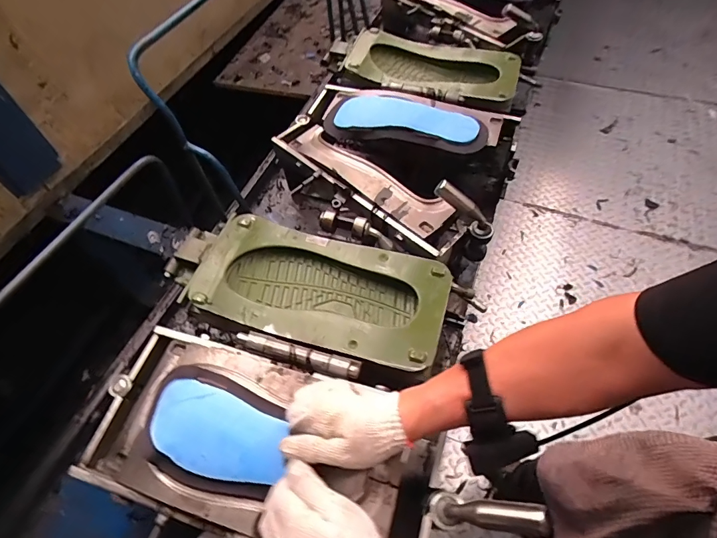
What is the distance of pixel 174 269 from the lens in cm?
60.1

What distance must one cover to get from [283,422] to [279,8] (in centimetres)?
169.4

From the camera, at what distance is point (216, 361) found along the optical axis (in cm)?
50.7

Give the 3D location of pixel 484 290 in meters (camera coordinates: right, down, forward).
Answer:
(0.481, 0.082, 1.553)

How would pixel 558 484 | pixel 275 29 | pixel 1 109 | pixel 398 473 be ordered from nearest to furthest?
pixel 398 473, pixel 558 484, pixel 1 109, pixel 275 29

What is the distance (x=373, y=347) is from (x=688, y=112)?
2475 mm

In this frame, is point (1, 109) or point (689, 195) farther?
point (689, 195)

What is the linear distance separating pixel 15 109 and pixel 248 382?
0.853 m

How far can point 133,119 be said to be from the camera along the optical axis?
1185 millimetres

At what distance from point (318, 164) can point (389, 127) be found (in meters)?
0.142

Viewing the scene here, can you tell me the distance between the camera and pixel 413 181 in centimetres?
95.8

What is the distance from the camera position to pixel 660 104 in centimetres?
214.9

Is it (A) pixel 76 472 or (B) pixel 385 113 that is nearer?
(A) pixel 76 472

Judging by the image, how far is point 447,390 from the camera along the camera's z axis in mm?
388

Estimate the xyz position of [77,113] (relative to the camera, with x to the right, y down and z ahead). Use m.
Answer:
(-0.695, -0.383, 1.009)

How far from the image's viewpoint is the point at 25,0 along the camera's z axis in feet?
2.938

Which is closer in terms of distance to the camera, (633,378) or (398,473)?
(633,378)

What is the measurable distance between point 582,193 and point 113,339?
1.976 meters

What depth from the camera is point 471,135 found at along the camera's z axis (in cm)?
70.5

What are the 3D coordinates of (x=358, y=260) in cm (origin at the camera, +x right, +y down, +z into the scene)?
(0.0, -1.2, 60.0)

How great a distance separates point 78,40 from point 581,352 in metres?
1.232

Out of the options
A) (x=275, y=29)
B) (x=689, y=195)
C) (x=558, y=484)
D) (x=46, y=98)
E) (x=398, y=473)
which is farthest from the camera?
(x=689, y=195)

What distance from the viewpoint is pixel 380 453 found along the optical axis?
1.269 ft
